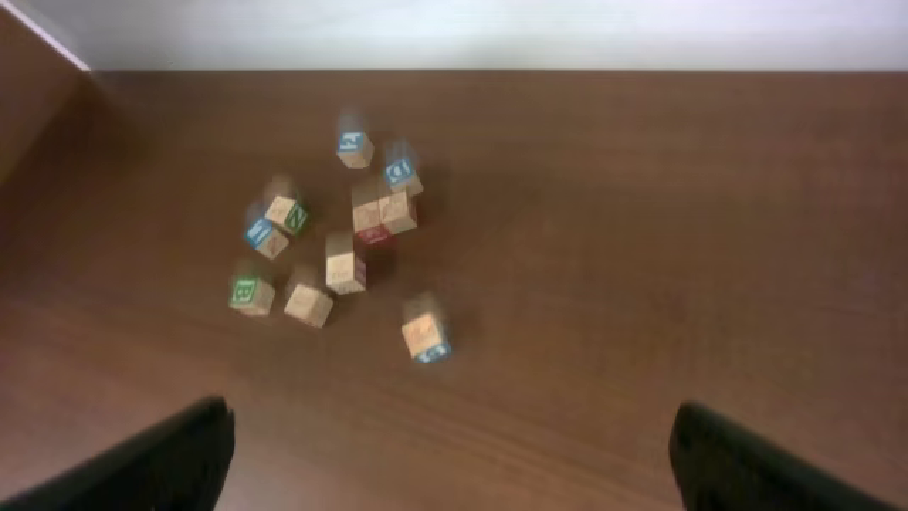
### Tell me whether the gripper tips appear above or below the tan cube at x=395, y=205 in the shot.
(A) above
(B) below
(B) below

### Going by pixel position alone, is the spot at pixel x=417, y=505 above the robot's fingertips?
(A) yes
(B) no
(B) no

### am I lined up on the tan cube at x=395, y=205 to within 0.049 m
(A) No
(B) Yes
(A) No

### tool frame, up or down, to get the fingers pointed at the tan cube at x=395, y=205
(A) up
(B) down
(B) down

